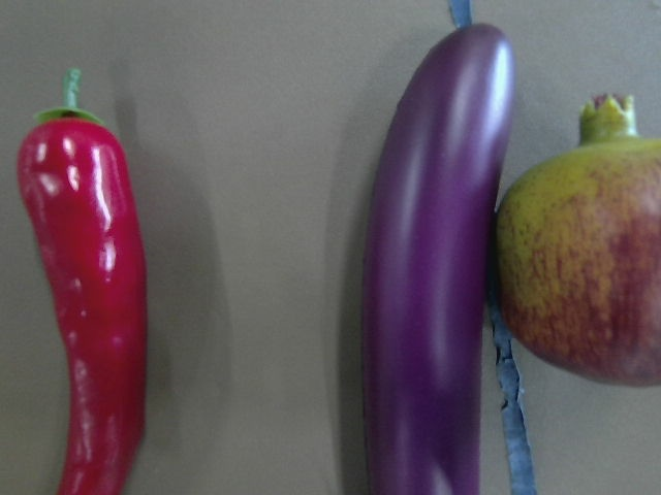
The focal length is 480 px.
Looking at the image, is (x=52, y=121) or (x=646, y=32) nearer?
(x=52, y=121)

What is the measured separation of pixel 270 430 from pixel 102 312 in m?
0.076

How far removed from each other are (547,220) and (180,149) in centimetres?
13.2

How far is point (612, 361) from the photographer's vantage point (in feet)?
0.420

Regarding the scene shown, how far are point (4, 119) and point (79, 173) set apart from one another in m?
0.057

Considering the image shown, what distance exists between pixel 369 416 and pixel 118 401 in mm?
85

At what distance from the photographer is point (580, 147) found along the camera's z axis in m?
0.141

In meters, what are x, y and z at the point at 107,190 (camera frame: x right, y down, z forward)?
(-0.074, -0.020, 0.160)

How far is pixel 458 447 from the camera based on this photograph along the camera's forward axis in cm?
15.5

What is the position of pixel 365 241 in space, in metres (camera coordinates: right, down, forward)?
(0.013, -0.003, 0.186)

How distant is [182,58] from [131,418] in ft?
0.441

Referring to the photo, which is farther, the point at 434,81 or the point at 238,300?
the point at 238,300

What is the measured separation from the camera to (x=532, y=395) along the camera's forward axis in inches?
7.37

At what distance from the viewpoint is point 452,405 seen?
0.153 meters

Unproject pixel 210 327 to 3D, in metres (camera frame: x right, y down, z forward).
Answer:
(-0.046, 0.030, 0.184)

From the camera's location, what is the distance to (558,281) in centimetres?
13.0

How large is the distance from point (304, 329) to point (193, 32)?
0.123m

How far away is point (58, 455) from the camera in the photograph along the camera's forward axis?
0.182 m

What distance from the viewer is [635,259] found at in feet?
0.386

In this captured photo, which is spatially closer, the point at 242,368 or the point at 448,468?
the point at 448,468

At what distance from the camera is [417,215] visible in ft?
0.499
